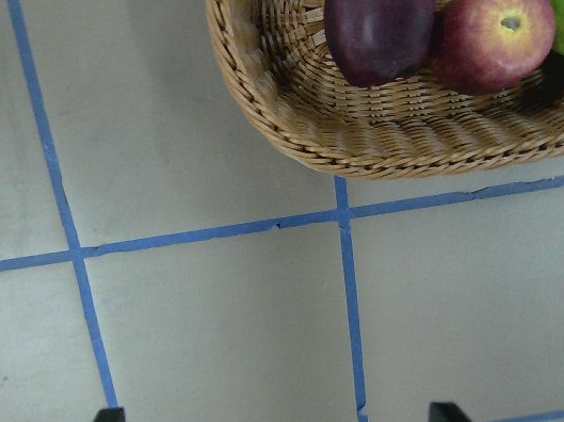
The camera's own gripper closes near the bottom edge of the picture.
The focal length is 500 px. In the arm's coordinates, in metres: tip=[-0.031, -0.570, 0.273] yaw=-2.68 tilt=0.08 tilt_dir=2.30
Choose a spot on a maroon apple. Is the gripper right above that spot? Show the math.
Maroon apple: pixel (376, 21)
Going straight down, the gripper lands at: (245, 244)
Offset right in the picture ≈ 0.086 m
Offset up in the picture ≈ 0.162 m
Picture right, in the arm's axes = (cos(yaw), sin(yaw)) = (cos(-2.68), sin(-2.68)) = (-0.895, -0.445)
Picture up, in the arm's axes = (-sin(yaw), cos(yaw)) = (0.445, -0.895)
Move = offset right × picture right + offset up × picture up = 0.086 × (-0.895, -0.445) + 0.162 × (0.445, -0.895) = (-0.005, -0.183) m
Target = tip + move = (-0.031, -0.570) + (-0.005, -0.183) = (-0.036, -0.753) m
Distance to move = √((-0.005)² + (-0.183)²) = 0.183 m
Lined up (within 0.02 m)? 0.183 ≥ 0.02, so no
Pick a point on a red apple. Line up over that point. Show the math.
Red apple: pixel (495, 37)
Going straight down, the gripper lands at: (245, 244)
Offset right in the picture ≈ 0.160 m
Offset up in the picture ≈ 0.149 m
Picture right, in the arm's axes = (cos(yaw), sin(yaw)) = (cos(-2.68), sin(-2.68)) = (-0.895, -0.445)
Picture up, in the arm's axes = (-sin(yaw), cos(yaw)) = (0.445, -0.895)
Move = offset right × picture right + offset up × picture up = 0.160 × (-0.895, -0.445) + 0.149 × (0.445, -0.895) = (-0.077, -0.205) m
Target = tip + move = (-0.031, -0.570) + (-0.077, -0.205) = (-0.108, -0.775) m
Distance to move = √((-0.077)² + (-0.205)²) = 0.219 m
Already lined up (within 0.02 m)? 0.219 ≥ 0.02, so no
